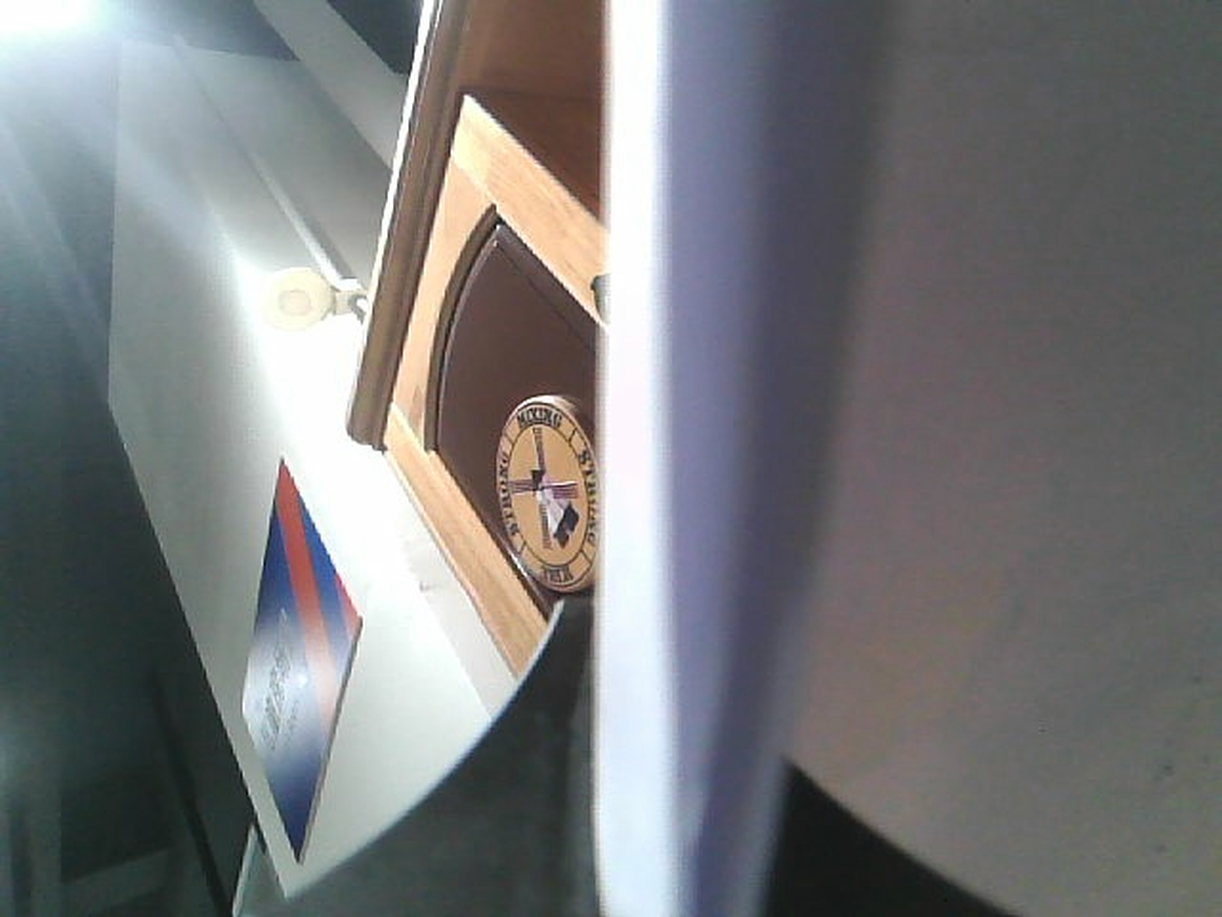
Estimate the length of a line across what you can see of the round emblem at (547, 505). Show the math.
Physical size: about 16.5 cm
Opposite edges: (547, 398), (547, 587)
Apparent size = 587 - 398 = 189 px
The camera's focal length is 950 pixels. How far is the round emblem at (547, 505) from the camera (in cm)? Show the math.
Depth = focal length * physical size / apparent size = 950 * 16.5 / 189 = 82.9 cm
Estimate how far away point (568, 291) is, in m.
0.789
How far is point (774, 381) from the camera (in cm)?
16.1
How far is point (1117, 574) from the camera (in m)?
0.369
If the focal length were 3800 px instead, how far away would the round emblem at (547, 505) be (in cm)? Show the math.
Depth = focal length * physical size / apparent size = 3800 * 16.5 / 189 = 331.7 cm
